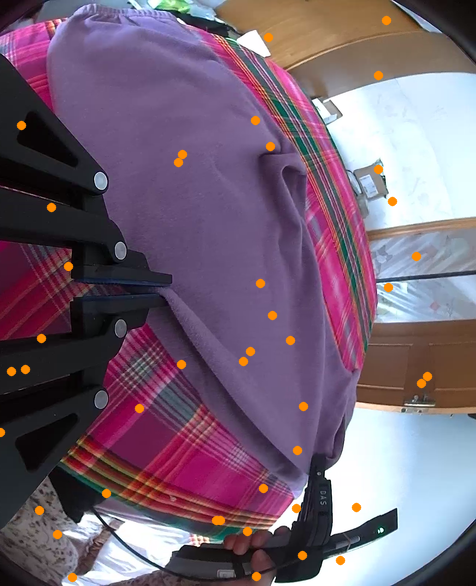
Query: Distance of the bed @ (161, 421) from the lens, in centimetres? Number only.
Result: 13
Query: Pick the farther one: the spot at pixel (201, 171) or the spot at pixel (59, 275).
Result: spot at pixel (201, 171)
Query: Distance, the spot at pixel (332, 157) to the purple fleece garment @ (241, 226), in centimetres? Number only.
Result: 45
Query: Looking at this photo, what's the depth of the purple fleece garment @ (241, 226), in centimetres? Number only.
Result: 16
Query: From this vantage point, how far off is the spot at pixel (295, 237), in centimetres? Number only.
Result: 20
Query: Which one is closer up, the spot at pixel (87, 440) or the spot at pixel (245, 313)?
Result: spot at pixel (87, 440)
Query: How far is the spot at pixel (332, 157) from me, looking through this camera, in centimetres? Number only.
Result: 43
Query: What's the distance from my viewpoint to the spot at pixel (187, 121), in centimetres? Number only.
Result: 14
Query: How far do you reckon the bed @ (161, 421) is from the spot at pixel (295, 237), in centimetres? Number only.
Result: 19
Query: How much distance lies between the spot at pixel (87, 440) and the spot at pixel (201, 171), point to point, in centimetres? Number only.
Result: 19
